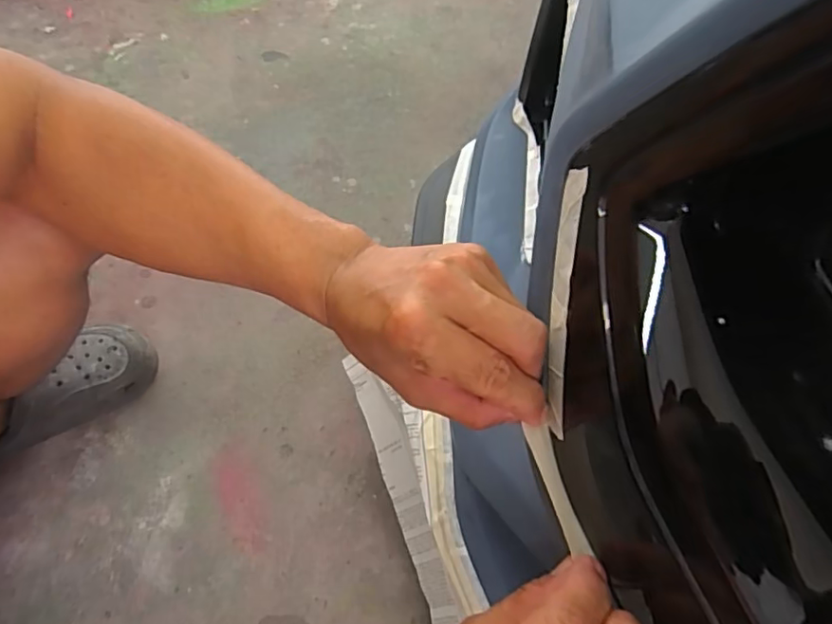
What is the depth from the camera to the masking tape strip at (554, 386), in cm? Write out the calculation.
Opposite edges: (568, 170), (573, 554)
True size parallel to the image plane ≈ 18.0 cm
Size in the image = √((573 − 568)² + (554 − 170)²) = 384 px
Focal length ≈ 550 px
Distance = focal length × true size ÷ size in the image = 550 × 18.0 ÷ 384 = 25.8 cm
